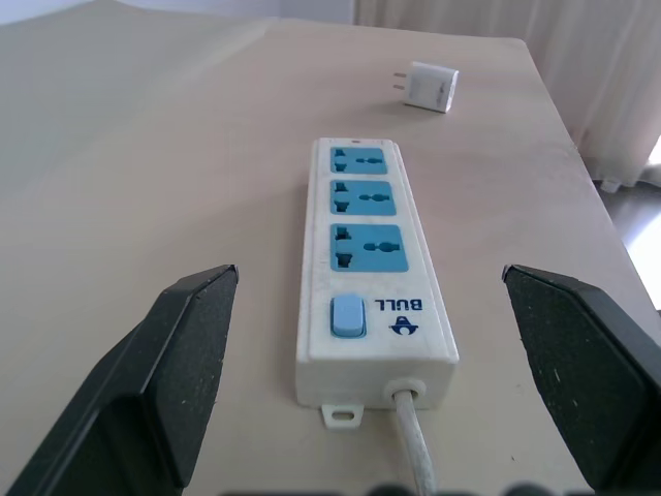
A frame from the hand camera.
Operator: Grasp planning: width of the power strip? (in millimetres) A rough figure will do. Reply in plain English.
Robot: It measures about 55 mm.
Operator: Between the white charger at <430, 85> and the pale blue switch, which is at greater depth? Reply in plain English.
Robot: The white charger is further away.
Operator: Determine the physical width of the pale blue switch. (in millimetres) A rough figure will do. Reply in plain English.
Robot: The pale blue switch: about 12 mm.
